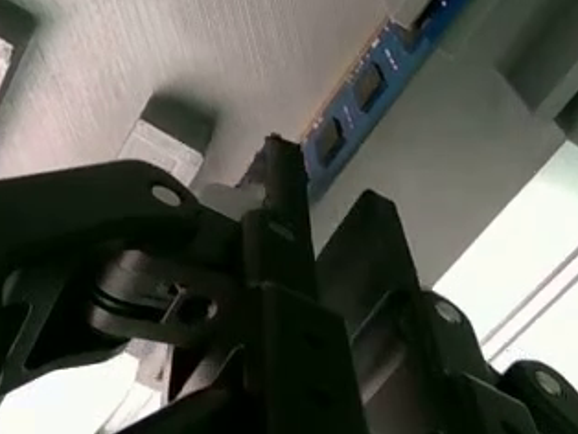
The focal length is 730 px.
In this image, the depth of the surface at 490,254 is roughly 20 centimetres.
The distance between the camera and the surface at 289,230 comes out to 13 centimetres.
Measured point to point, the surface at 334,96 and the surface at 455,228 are 5 centimetres apart.
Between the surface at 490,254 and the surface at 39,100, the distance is 12 centimetres.
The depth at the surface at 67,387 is 23 centimetres.
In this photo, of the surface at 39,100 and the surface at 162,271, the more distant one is the surface at 39,100.
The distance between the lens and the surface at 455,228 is 19 centimetres.
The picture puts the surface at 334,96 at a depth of 17 centimetres.
